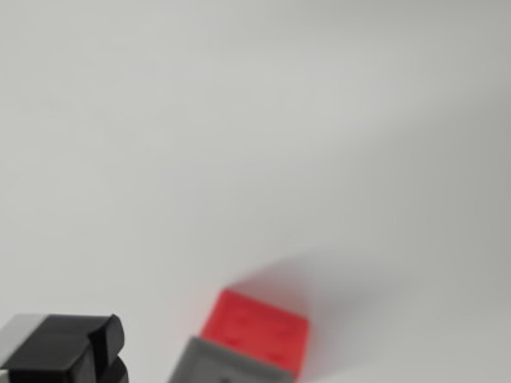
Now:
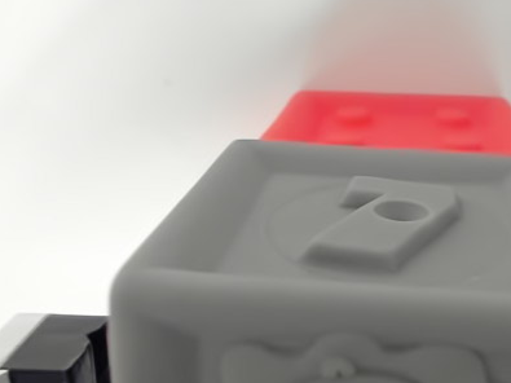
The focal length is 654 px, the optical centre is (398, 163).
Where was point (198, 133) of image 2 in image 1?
[170, 291]
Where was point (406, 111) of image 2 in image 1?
[262, 319]
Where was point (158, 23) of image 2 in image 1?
[172, 244]
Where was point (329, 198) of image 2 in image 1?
[215, 380]
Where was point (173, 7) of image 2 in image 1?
[182, 241]
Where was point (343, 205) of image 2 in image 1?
out of view
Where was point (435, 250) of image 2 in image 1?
out of view
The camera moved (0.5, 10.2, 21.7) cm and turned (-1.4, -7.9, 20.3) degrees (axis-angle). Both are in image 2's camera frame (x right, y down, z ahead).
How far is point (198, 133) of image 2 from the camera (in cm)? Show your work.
Same point in image 1: (170, 291)
Lens distortion: small
With the camera's turn undone = (170, 291) rotated by (1.4, 7.9, -20.3) degrees = (319, 324)
Disparity in y = 324 - 133 = 191 px
Pixels from centre = 324 - 163 = 161 px
Depth = (focal length * move down - pixels from centre * move ahead) / disparity = (654 * 10.2 - 161 * 21.7) / 191 = (6670.8 - 3493.7) / 191 = 3177.1 / 191 = 16.6 cm
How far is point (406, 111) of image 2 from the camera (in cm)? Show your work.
Same point in image 1: (262, 319)
Lens distortion: small
With the camera's turn undone = (262, 319) rotated by (1.4, 7.9, -20.3) degrees = (411, 322)
Disparity in y = 322 - 111 = 211 px
Pixels from centre = 322 - 163 = 159 px
Depth = (focal length * move down - pixels from centre * move ahead) / disparity = (654 * 10.2 - 159 * 21.7) / 211 = (6670.8 - 3450.3) / 211 = 3220.5 / 211 = 15.3 cm
